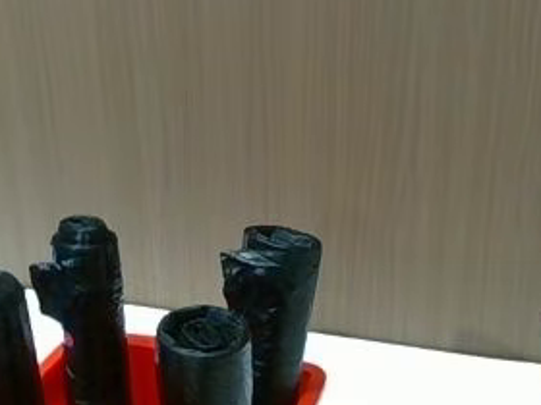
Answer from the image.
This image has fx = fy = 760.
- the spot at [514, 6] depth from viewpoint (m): 0.524
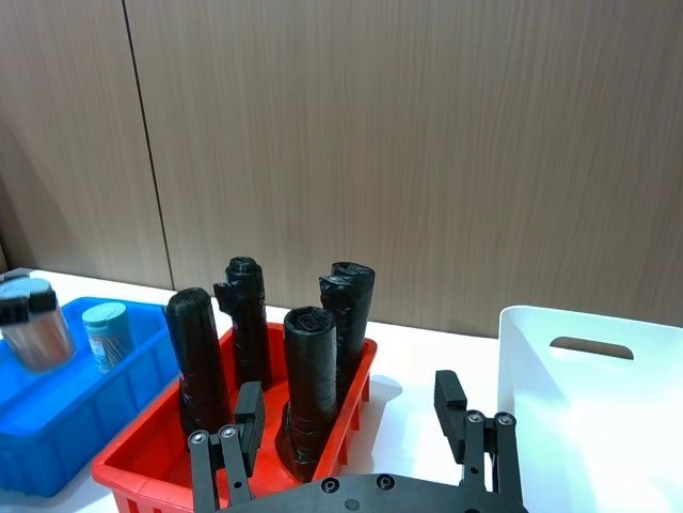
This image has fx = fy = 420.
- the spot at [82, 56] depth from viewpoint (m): 0.649
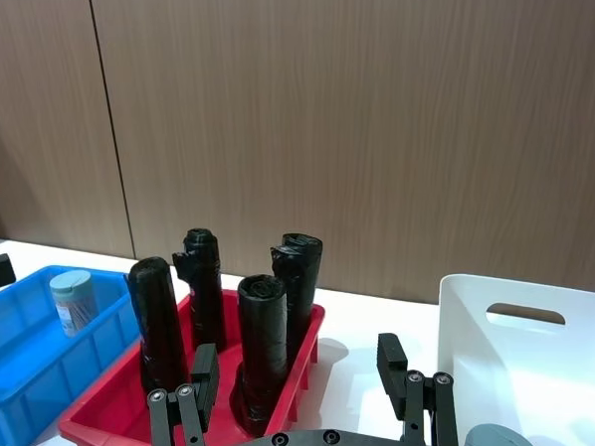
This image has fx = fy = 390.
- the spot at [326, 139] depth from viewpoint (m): 0.571
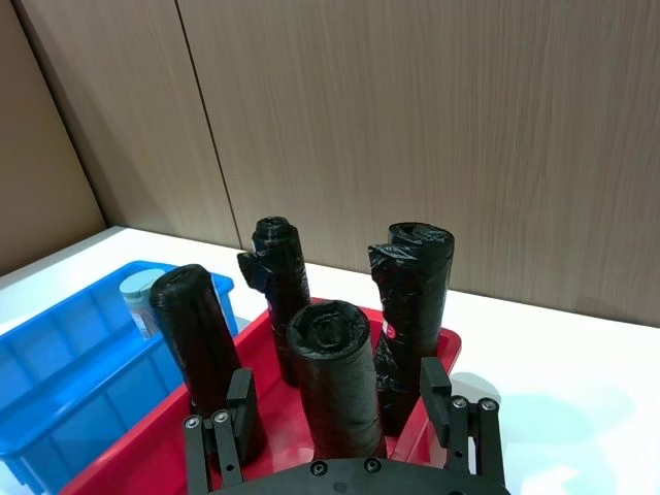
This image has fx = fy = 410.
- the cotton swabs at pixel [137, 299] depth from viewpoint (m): 0.432
